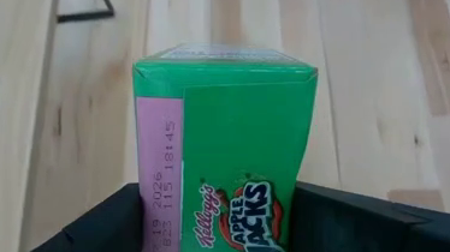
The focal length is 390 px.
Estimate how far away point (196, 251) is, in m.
0.099
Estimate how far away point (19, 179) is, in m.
0.276
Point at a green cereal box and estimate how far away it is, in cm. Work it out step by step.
Position in the image: (225, 97)
Opposite edges: (140, 176), (292, 191)
Size in pixels = √((292 − 140)² + (191 − 176)²) = 153 px
Real size ≈ 3.7 cm
Depth = focal length × real size ÷ size in pixels = 390 × 3.7 ÷ 153 = 9.4 cm
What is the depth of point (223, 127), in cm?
9.1
